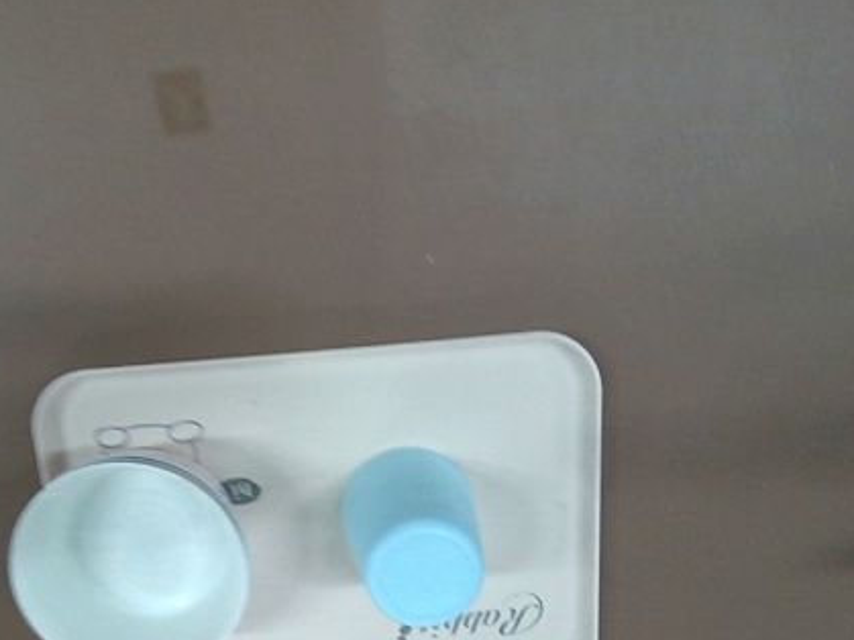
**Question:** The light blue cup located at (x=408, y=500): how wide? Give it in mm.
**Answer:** 60 millimetres.

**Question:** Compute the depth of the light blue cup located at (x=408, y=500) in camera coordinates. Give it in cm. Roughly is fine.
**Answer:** 38 centimetres.

